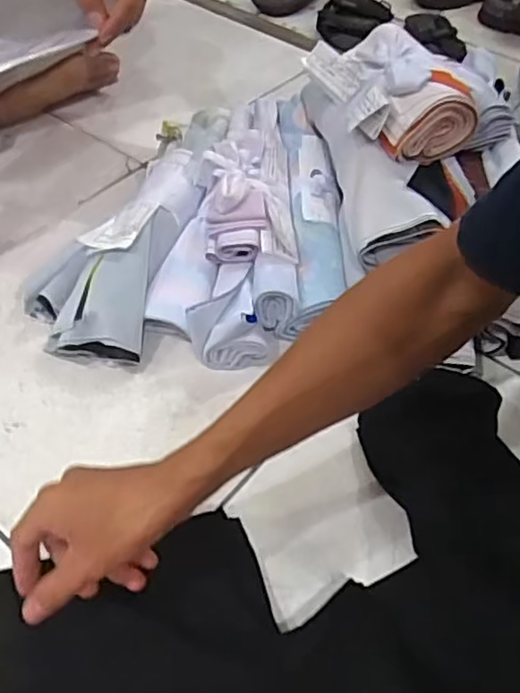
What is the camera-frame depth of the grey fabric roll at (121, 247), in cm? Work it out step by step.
Edge pixels: (164, 123), (74, 356)
True size across the view ≈ 27.8 cm
Size in the image = √((164 − 74)² + (356 − 123)²) = 250 px
Focal length ≈ 640 px
Depth = focal length × true size / size in the image = 640 × 27.8 / 250 = 71.2 cm
